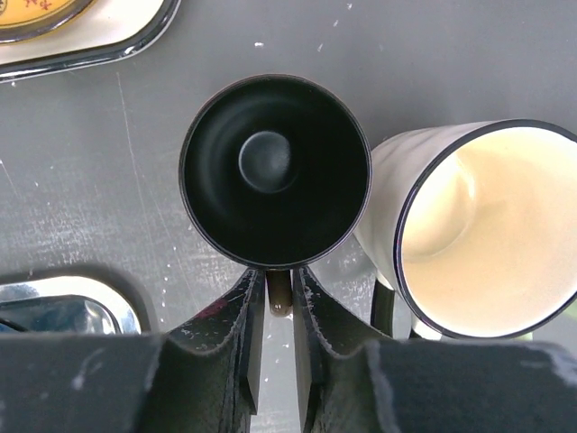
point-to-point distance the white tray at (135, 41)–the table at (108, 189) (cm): 8.1
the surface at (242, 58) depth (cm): 19.1
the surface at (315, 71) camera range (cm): 19.6
